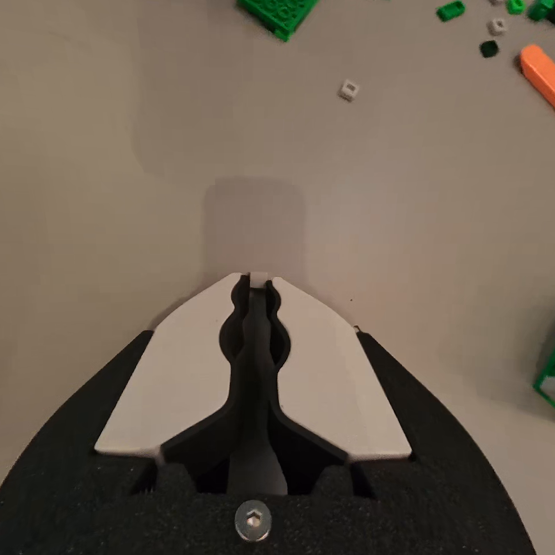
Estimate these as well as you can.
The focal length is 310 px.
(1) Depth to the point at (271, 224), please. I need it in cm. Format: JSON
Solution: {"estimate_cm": 15.5}
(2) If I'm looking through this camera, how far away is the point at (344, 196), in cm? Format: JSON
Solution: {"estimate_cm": 16.7}
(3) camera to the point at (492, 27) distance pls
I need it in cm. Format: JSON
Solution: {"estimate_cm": 20.9}
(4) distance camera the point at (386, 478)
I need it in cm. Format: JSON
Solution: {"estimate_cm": 5.7}
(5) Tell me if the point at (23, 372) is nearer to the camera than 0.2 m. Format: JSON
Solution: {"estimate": true}
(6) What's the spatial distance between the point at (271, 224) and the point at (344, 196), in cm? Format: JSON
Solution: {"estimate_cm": 4.1}
